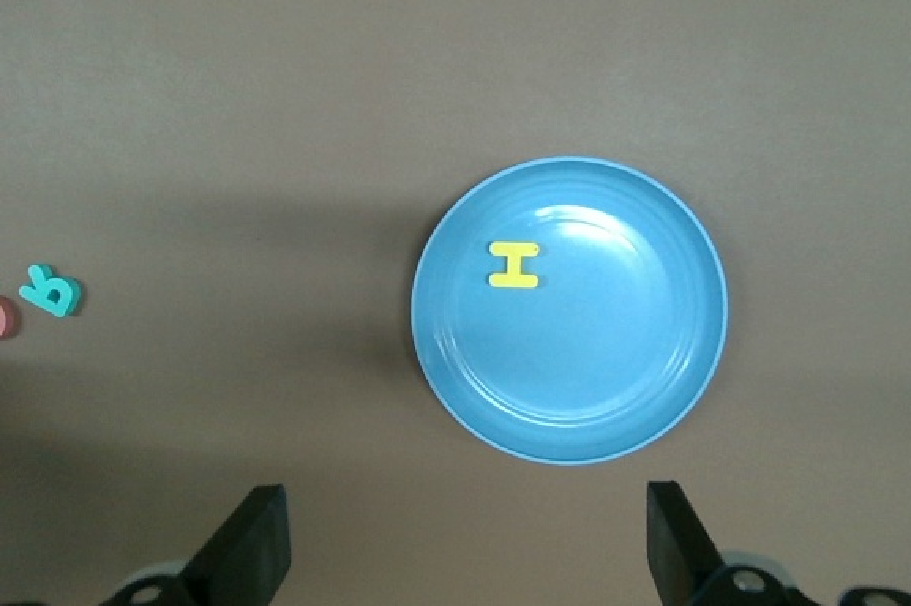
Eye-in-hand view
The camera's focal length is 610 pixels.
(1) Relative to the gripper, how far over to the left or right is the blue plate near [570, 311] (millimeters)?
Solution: right 54 mm
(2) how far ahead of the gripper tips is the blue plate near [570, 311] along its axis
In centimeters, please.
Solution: 23.8 cm
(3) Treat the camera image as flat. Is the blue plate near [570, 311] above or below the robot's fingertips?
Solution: above
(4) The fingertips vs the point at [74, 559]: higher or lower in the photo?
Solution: higher
